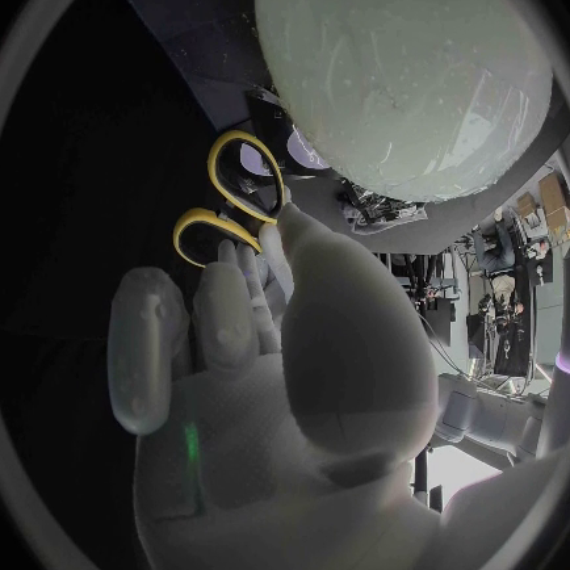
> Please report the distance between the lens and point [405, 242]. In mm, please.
487 mm
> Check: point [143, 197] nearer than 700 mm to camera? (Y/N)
Y
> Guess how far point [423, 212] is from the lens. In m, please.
0.325 m
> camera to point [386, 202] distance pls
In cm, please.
31.3 cm
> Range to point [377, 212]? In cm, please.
35.0 cm
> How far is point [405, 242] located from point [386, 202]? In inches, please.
9.9 in
